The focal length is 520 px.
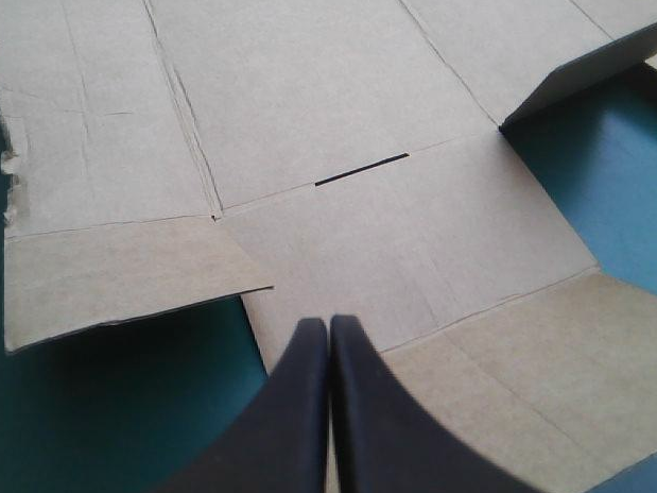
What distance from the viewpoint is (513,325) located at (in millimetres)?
261

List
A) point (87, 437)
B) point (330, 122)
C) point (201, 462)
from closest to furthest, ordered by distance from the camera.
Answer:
1. point (201, 462)
2. point (87, 437)
3. point (330, 122)

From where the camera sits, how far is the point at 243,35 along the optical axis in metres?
0.352

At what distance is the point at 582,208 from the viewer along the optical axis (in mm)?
292

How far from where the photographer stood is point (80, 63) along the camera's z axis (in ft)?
1.091

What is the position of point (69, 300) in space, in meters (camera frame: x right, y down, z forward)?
(-0.092, 0.019, 0.188)

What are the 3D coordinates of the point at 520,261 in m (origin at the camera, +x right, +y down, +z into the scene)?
(0.101, 0.008, 0.278)

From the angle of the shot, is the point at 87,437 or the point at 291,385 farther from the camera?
the point at 87,437

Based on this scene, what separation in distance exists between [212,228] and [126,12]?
19.0 cm

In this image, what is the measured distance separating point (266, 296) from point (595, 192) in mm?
192

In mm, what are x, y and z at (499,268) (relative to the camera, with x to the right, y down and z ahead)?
(89, 11, 276)

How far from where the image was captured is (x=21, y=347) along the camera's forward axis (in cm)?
16.8

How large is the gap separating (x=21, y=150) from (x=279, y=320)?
181 mm

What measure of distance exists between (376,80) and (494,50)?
0.086m

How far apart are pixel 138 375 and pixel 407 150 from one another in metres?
0.190

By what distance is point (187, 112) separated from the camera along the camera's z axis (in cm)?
31.9

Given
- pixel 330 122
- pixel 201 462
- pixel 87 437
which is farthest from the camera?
pixel 330 122

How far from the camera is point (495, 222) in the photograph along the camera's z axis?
0.289 metres

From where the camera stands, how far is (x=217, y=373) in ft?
0.799

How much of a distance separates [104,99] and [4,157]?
2.57 inches

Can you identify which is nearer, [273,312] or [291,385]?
[291,385]

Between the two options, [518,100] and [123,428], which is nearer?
[123,428]

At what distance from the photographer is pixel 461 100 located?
33.1 centimetres
